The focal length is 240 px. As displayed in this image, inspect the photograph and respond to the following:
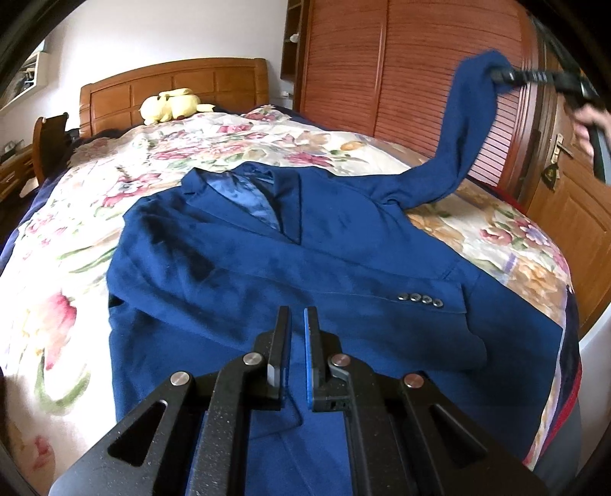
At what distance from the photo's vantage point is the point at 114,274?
0.202 meters

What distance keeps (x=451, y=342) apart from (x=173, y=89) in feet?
5.566

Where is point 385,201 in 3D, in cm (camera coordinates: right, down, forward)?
(15.4, -9.6, 39.5)

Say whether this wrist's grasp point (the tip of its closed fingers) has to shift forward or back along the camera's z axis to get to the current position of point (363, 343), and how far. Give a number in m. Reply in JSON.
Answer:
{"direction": "forward", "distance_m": 0.054}

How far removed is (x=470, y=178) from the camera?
0.565 metres

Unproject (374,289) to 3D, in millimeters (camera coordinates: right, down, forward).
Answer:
(82, 36, 246)

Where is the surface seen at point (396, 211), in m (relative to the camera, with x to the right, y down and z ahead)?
(0.167, -0.075, 0.380)

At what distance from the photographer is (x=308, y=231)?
33.7cm

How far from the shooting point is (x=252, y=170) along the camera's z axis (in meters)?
0.448

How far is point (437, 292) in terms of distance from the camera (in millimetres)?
238

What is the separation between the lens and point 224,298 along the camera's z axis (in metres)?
0.217

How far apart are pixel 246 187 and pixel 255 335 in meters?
0.272

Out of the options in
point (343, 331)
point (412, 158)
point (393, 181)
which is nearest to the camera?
point (343, 331)

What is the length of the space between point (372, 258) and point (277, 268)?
12.2 cm

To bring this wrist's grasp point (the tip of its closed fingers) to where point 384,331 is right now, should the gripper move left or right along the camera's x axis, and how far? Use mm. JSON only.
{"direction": "right", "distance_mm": 77}

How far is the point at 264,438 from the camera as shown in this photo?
124 mm

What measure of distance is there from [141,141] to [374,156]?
0.984 m

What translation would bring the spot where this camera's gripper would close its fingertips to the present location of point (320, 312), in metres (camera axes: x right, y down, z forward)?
(0.020, 0.019, 0.086)

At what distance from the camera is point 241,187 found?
38.4cm

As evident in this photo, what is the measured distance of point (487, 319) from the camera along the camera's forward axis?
208 mm

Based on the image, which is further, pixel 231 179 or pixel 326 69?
pixel 326 69

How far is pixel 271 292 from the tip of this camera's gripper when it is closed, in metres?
0.106

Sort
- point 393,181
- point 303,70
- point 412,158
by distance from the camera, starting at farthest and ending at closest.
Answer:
point 303,70 → point 412,158 → point 393,181

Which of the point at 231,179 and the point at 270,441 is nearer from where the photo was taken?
the point at 270,441

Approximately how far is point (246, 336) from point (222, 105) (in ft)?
5.217

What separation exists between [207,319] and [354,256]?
0.192 m

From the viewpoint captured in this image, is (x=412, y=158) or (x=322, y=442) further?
(x=412, y=158)
